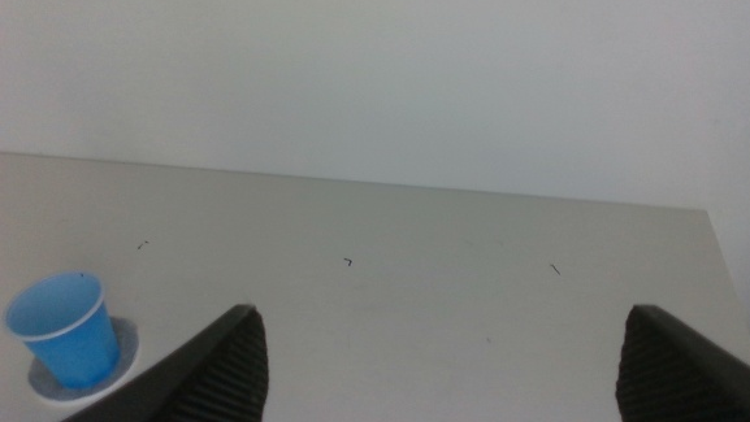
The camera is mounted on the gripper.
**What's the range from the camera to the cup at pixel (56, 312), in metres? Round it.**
0.46 metres

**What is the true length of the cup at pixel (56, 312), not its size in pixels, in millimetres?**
91 millimetres

